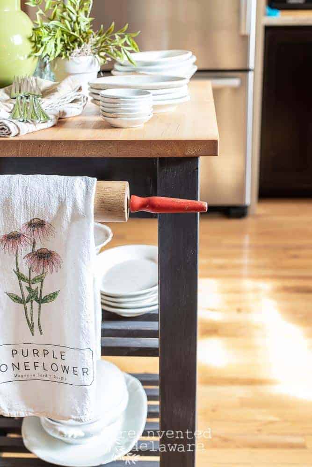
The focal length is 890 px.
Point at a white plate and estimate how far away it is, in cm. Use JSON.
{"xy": [139, 81], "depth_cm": 185.8}
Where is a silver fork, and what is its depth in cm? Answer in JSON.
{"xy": [37, 101], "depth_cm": 167.1}
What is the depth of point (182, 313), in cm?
173.4
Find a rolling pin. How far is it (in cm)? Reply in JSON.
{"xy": [125, 203], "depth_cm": 152.5}
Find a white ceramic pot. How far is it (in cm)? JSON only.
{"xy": [77, 69], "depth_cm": 195.7}
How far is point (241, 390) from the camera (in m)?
2.542
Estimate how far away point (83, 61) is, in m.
1.954
